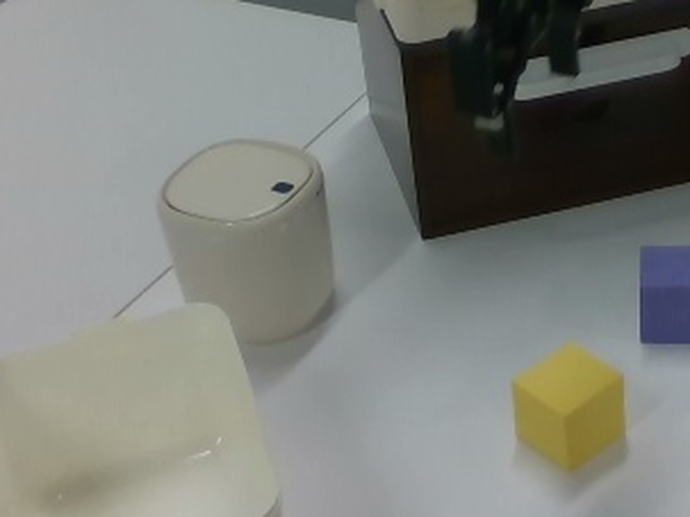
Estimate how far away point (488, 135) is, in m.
0.920
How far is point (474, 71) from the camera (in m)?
0.866
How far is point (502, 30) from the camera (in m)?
0.876
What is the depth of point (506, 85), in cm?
89.2
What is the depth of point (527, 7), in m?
0.887
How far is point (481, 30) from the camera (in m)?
0.863
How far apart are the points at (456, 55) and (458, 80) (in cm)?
1.8
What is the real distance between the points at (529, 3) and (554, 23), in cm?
7.5
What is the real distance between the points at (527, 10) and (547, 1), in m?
0.027
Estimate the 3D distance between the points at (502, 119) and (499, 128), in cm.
0.7
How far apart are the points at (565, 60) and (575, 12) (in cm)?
4.2
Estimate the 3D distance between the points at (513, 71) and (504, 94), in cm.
1.6
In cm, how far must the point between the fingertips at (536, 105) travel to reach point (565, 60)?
4.4
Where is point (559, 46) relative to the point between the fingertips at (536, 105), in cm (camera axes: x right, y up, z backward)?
1.7, 4.2, -1.5
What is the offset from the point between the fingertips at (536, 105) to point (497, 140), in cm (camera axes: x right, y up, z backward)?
-2.8, -2.4, 4.1
